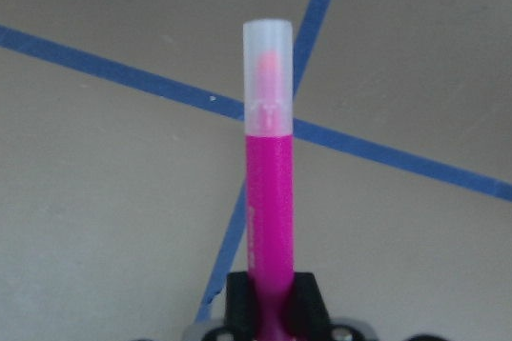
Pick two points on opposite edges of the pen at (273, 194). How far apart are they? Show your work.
True size ≈ 1.5 cm
Edges: (246, 195), (291, 194)
Size in the image = √((291 - 246)² + (195 - 194)²) = 45 px
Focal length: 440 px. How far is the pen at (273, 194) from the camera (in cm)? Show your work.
Distance from the camera = focal length · true size / size in the image = 440 · 1.5 / 45 = 14.7 cm
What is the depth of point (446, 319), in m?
0.28
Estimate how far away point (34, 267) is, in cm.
24.6
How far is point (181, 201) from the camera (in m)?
0.24
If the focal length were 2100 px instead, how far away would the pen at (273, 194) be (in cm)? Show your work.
Distance from the camera = focal length · true size / size in the image = 2100 · 1.5 / 45 = 70.0 cm
